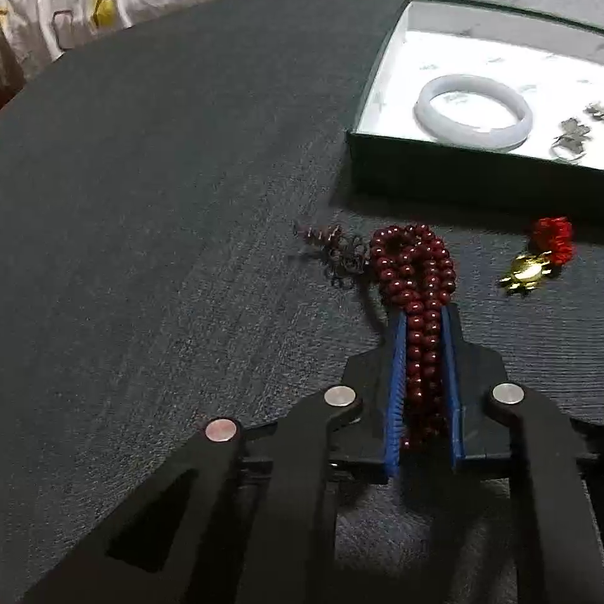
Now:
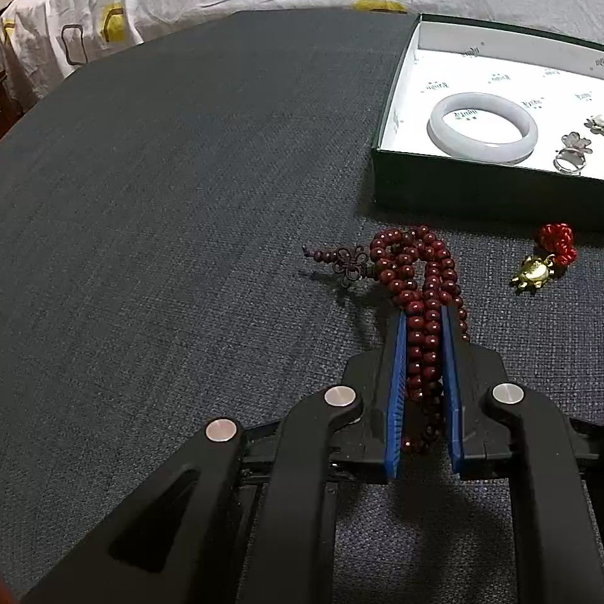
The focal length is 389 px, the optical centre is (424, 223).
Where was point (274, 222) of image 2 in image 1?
[242, 211]
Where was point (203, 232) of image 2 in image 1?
[169, 222]
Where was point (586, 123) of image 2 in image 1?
[585, 109]
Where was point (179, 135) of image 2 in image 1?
[154, 120]
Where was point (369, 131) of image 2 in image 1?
[349, 113]
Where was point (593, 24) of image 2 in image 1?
[594, 10]
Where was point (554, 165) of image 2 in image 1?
[550, 153]
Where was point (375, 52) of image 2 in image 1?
[364, 33]
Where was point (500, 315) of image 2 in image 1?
[486, 320]
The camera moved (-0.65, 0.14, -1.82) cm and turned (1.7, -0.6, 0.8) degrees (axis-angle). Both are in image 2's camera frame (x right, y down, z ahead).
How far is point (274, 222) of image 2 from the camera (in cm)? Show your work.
In image 1: (242, 211)
Lens distortion: too large to triangulate
Estimated depth ≈ 18.0 cm
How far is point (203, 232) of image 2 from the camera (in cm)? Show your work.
In image 1: (169, 222)
Lens distortion: too large to triangulate
Estimated depth ≈ 17.1 cm
